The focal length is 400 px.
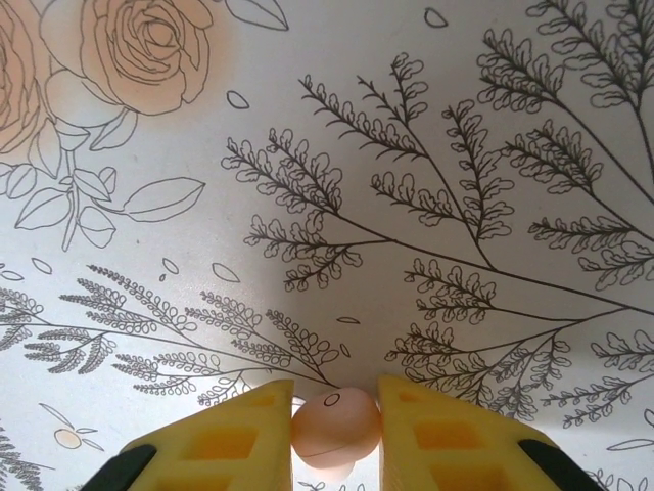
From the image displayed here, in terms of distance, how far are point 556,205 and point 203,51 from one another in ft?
0.233

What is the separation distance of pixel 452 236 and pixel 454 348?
1.02 inches

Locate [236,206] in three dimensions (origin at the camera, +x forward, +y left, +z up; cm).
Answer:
(8.3, 1.9, 0.8)

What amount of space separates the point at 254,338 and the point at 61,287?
1.99 inches

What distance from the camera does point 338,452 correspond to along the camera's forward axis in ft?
0.272

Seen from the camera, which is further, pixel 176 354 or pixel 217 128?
pixel 176 354

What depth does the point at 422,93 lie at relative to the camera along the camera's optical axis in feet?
0.230

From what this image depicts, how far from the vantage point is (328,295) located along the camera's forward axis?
8.7 cm

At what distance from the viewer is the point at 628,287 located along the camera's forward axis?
0.251 ft

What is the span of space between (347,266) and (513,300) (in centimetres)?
3.5

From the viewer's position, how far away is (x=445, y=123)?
71 millimetres

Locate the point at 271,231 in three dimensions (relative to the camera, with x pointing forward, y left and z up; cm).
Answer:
(8.4, 1.2, 0.3)

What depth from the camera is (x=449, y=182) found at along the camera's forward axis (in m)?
0.075

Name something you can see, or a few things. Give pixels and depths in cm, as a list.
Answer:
- pale pink earbud [335,423]: 8.3 cm

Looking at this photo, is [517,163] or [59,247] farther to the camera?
[59,247]

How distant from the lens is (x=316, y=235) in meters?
0.083

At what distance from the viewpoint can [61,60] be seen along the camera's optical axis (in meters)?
0.078
